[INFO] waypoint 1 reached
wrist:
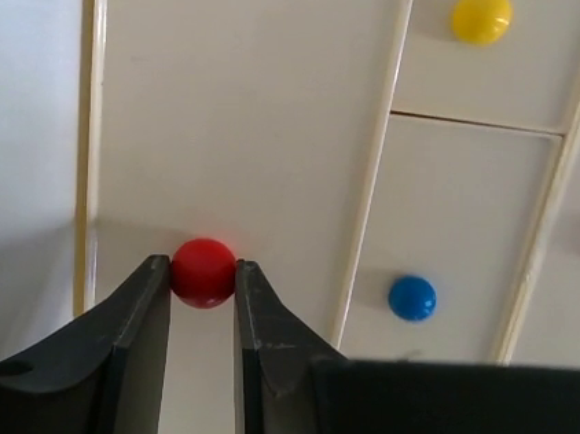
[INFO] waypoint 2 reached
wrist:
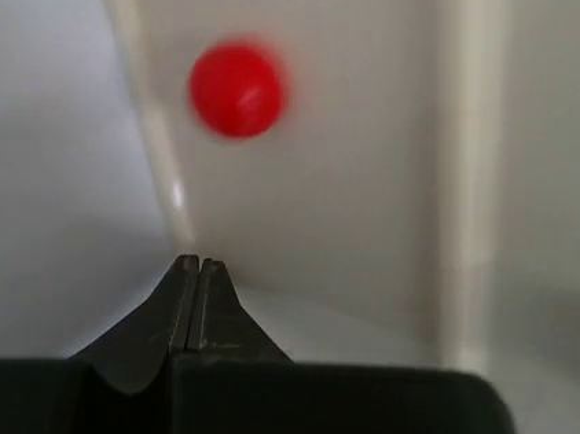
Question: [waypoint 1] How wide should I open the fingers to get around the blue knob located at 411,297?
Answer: 0.8 inches

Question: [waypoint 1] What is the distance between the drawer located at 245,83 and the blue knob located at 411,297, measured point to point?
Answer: 5.3 inches

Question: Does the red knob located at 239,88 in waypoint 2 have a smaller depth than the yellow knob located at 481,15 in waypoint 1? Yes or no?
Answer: yes

